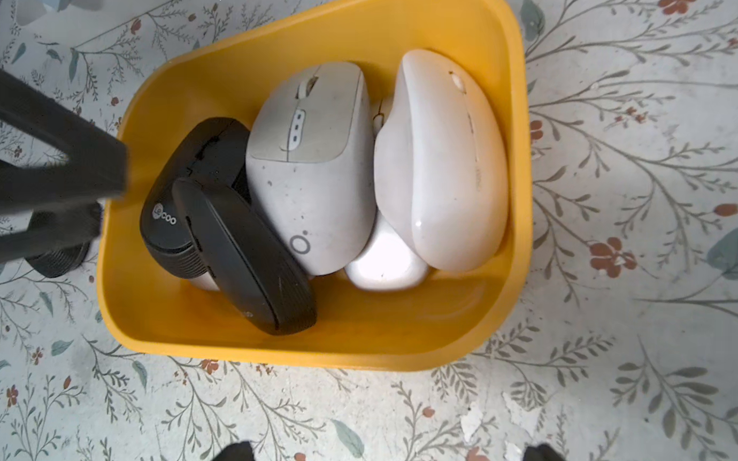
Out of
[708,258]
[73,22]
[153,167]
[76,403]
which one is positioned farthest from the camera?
[73,22]

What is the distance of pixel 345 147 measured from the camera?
178 millimetres

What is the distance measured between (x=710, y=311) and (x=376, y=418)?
171mm

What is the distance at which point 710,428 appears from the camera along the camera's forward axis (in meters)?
0.14

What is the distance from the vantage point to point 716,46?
0.17 m

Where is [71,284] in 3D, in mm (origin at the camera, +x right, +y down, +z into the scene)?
(-276, 48, 350)

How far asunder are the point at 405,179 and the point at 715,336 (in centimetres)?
15.2

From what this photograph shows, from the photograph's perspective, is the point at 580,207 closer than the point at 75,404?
Yes

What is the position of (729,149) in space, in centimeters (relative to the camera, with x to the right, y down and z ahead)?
(16.8, -3.5, 16.0)

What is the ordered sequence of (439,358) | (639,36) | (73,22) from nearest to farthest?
(439,358) → (639,36) → (73,22)

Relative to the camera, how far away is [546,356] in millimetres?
173

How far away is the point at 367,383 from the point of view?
0.686 feet

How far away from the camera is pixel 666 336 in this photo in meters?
0.15

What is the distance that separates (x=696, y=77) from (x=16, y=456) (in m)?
0.57

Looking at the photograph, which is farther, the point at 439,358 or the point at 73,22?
the point at 73,22

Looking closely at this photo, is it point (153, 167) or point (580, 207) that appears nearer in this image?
point (580, 207)

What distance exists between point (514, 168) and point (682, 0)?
0.480 feet

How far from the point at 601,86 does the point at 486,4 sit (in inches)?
3.35

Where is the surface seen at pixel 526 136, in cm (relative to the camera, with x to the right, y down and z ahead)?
(6.0, -3.3, 13.6)

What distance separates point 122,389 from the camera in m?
0.29

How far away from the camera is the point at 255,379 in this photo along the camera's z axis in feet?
0.80

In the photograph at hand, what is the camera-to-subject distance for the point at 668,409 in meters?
0.15

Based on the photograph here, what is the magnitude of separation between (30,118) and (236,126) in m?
0.14
